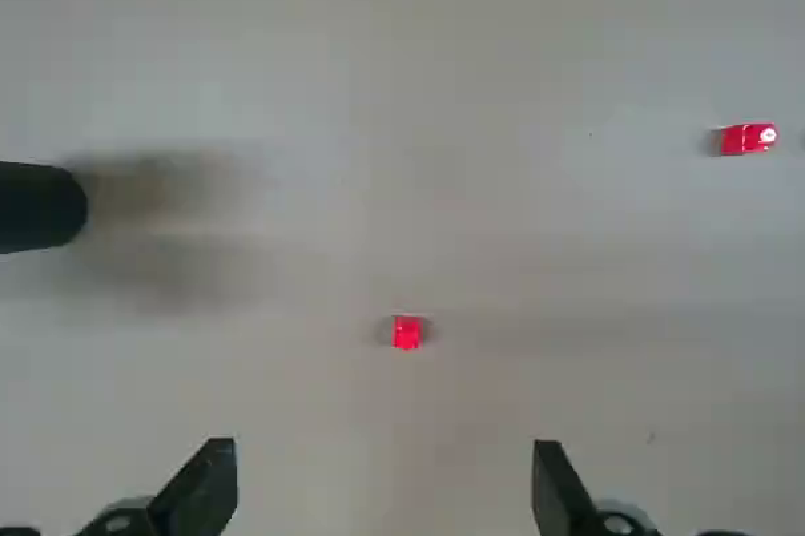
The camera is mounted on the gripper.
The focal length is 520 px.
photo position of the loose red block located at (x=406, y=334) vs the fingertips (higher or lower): higher
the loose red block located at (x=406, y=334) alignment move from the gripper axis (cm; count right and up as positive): [-0.9, -6.6]
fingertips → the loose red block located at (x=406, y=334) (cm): 43.8
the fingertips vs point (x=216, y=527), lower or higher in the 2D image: higher
